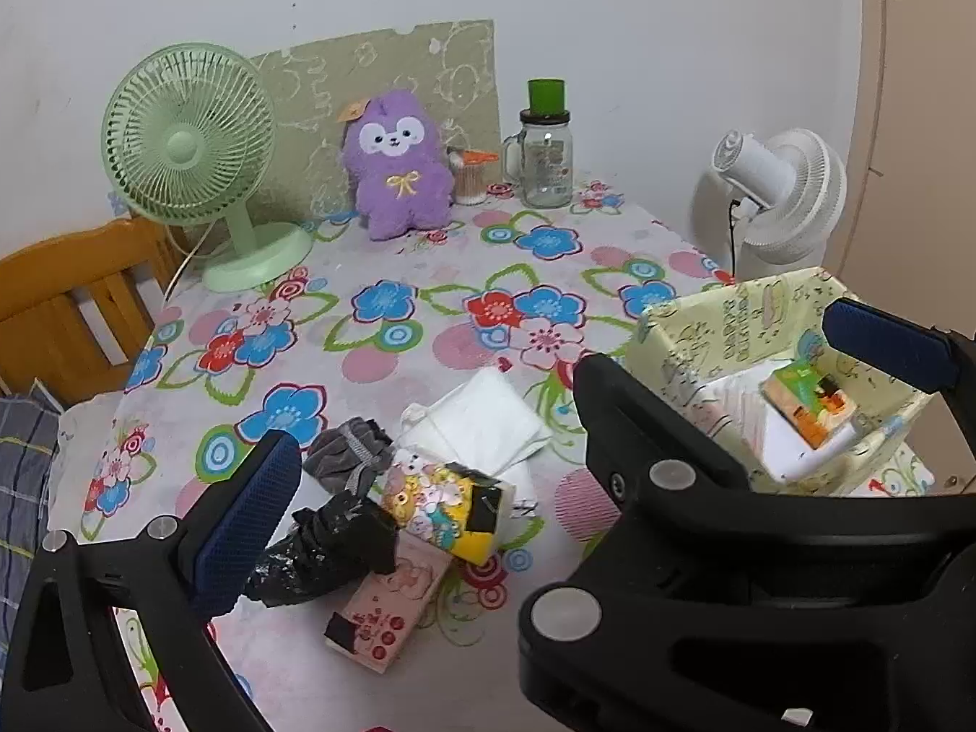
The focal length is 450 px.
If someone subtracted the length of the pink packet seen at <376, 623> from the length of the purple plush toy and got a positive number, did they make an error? no
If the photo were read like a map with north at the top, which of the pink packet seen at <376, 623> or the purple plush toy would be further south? the pink packet
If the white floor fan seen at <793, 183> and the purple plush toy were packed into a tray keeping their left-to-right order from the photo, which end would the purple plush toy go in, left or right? left
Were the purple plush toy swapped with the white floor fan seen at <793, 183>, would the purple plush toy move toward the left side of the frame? no
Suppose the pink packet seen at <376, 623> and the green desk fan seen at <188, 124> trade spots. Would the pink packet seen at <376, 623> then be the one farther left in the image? yes
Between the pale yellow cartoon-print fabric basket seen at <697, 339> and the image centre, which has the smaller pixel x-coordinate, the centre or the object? the centre
